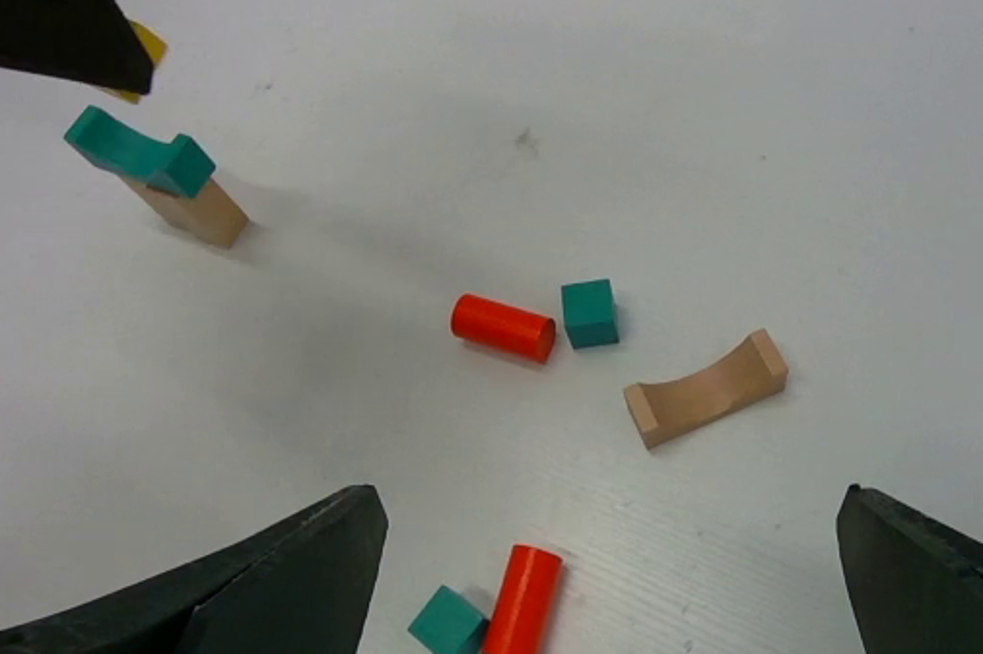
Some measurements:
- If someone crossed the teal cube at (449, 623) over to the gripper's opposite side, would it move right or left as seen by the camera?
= right
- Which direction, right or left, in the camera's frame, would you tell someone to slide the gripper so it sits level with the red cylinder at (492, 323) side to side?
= left
